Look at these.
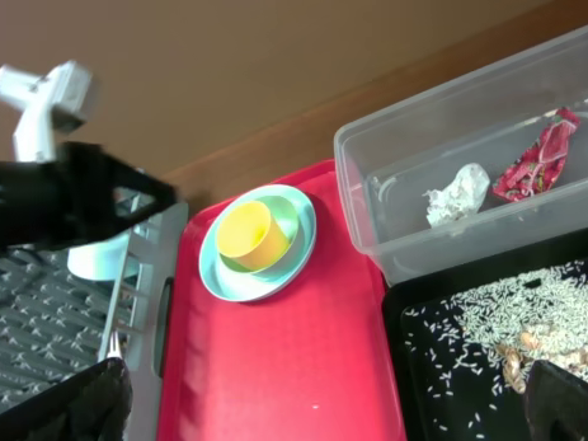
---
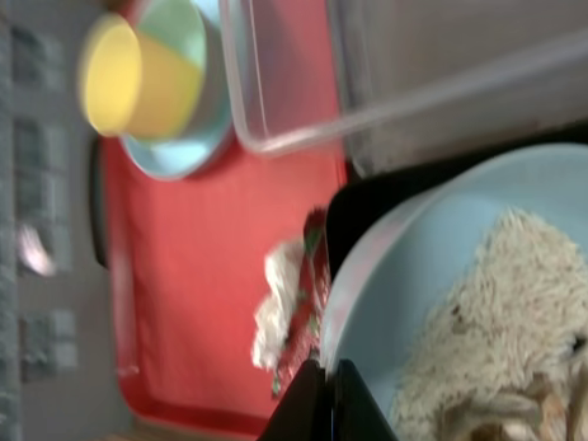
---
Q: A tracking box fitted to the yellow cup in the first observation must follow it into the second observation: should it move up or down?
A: Up
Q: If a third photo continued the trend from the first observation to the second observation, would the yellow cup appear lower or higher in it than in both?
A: Higher
